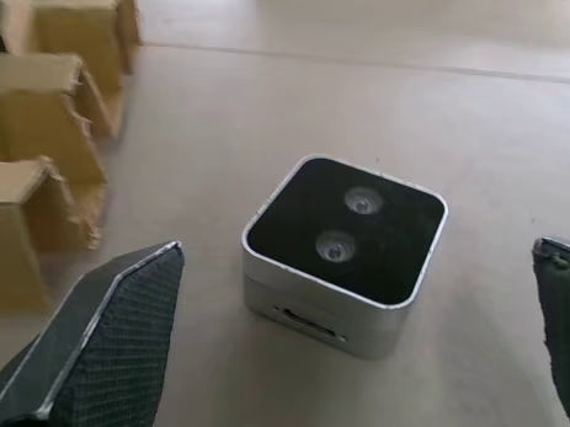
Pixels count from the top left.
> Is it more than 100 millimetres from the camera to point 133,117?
Yes.
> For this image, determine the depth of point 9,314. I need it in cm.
11.7 centimetres.
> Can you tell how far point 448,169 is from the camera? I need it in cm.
17.1 centimetres.
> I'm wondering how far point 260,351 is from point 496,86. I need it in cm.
17.3 centimetres.
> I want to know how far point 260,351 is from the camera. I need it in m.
0.118 metres.
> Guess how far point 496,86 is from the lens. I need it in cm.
22.0 centimetres.
